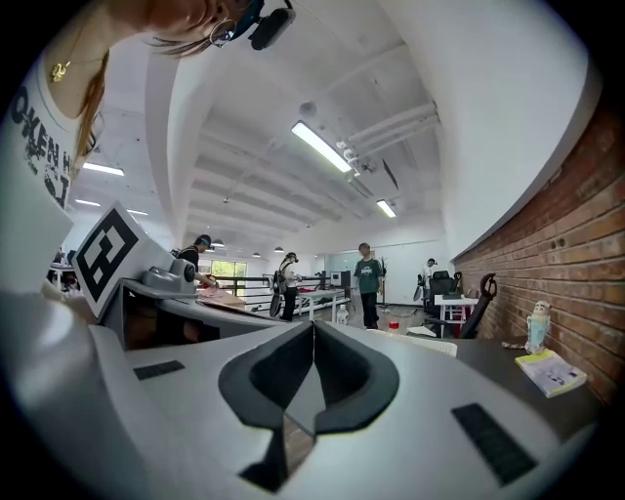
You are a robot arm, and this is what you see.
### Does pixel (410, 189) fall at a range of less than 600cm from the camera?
yes

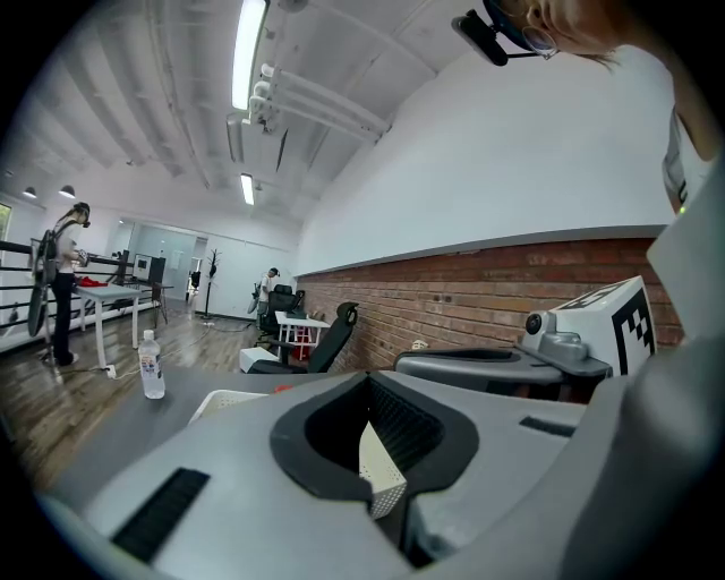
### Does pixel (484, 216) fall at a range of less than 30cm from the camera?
no

